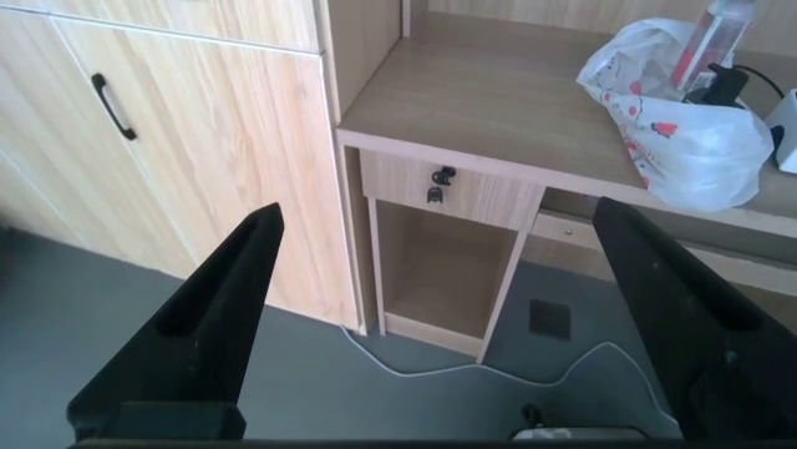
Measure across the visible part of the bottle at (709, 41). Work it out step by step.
Physical span ≈ 5.7 cm
Opposite edges: (694, 33), (731, 53)
Span in pixels = √((731 - 694)² + (53 - 33)²) = 42 px
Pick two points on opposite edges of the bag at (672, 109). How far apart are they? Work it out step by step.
Physical span ≈ 30.2 cm
Opposite edges: (618, 33), (740, 204)
Span in pixels = √((740 - 618)² + (204 - 33)²) = 210 px
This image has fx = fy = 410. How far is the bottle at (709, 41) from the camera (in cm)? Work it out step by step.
Depth = focal length × physical span / span in pixels = 410 × 5.7 / 42 = 55.6 cm
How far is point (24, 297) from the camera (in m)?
1.191
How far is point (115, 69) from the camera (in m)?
0.629
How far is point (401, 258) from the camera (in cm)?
103.9
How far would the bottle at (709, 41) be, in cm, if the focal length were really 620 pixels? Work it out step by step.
Depth = focal length × physical span / span in pixels = 620 × 5.7 / 42 = 84.1 cm
